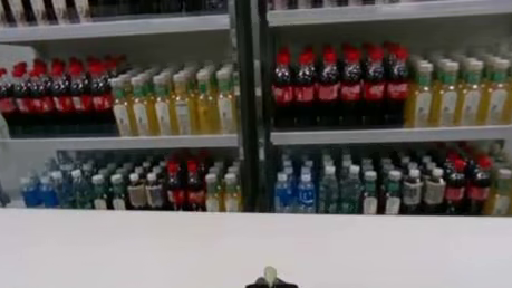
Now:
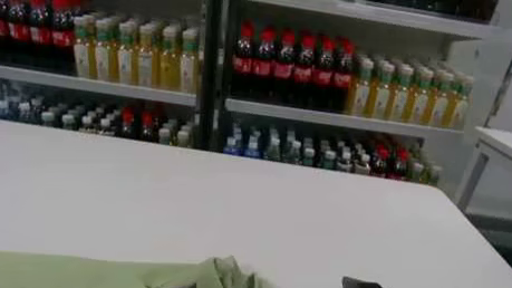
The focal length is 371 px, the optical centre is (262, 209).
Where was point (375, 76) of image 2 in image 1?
[436, 79]
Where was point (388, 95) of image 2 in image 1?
[456, 97]
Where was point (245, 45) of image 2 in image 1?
[284, 73]
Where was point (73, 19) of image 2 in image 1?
[110, 81]
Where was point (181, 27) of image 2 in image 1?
[215, 67]
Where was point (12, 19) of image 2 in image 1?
[56, 93]
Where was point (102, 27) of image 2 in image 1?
[137, 83]
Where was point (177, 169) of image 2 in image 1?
[212, 244]
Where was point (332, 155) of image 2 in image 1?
[398, 175]
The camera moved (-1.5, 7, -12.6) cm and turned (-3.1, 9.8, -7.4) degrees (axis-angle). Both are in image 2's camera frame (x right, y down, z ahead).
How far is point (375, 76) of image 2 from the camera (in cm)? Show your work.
Match in image 1: (436, 79)
Lens distortion: small
With the camera's turn undone = (436, 79) rotated by (3.1, -9.8, 7.4) degrees = (382, 84)
Disparity in y = 84 − 76 = 8 px, too small to triangulate
Depth by eye ≈ 133.4 cm
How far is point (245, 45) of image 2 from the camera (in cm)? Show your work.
Match in image 1: (284, 73)
Lens distortion: small
With the camera's turn undone = (284, 73) rotated by (3.1, -9.8, 7.4) degrees = (239, 50)
Disparity in x = 239 − 245 = -6 px, too small to triangulate
Depth by eye ≈ 127.7 cm
